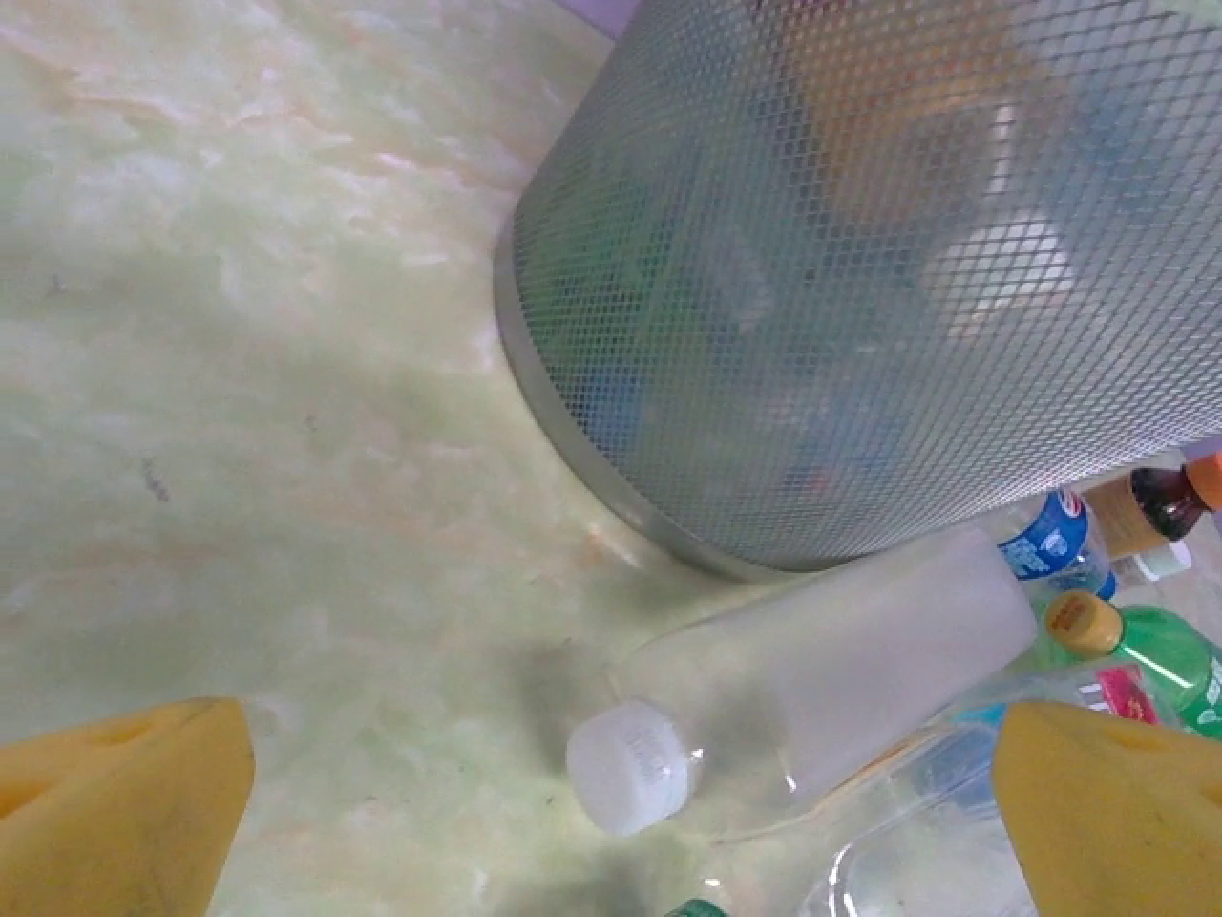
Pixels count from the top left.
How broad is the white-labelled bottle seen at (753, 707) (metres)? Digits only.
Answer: 0.054
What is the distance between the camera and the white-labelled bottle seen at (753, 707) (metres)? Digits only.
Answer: 0.203
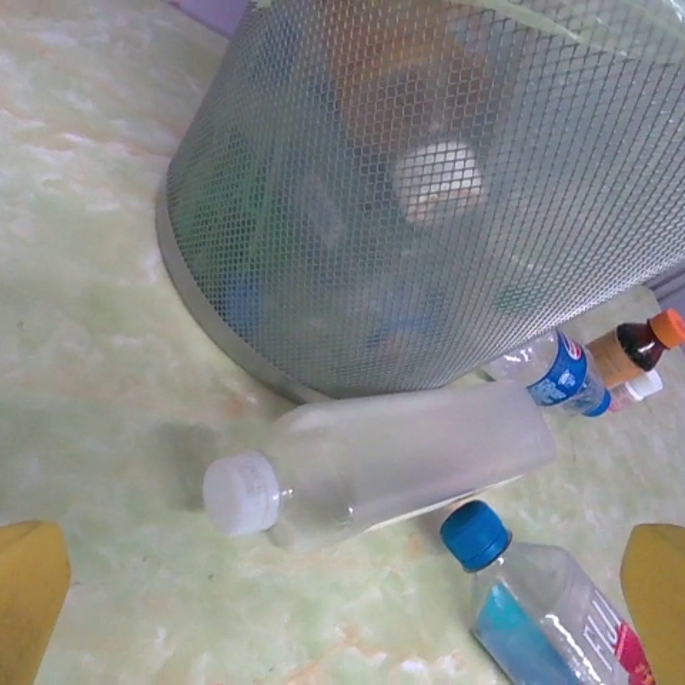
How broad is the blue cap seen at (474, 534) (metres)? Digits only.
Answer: 0.030
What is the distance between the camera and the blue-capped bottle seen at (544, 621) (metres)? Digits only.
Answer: 0.263
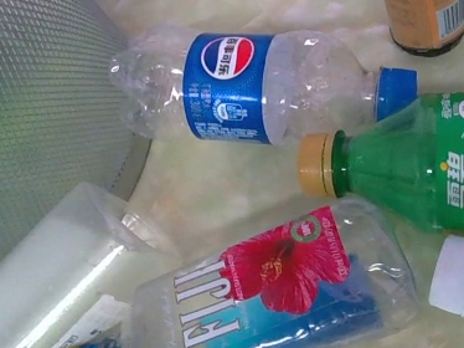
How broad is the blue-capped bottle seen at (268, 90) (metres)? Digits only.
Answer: 0.052
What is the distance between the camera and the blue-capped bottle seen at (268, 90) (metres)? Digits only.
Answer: 0.228
